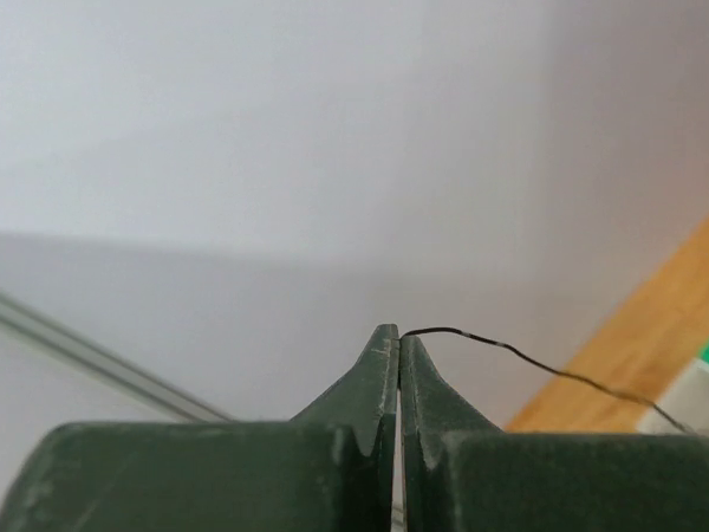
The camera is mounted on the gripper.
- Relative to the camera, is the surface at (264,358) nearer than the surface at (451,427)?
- No
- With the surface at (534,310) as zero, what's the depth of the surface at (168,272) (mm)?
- Approximately -120 mm
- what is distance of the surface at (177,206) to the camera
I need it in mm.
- Approximately 669 mm
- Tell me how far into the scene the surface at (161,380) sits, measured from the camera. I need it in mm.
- Approximately 744 mm
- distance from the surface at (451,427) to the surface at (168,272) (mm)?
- Approximately 668 mm
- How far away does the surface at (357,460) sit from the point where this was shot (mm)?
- Approximately 42 mm
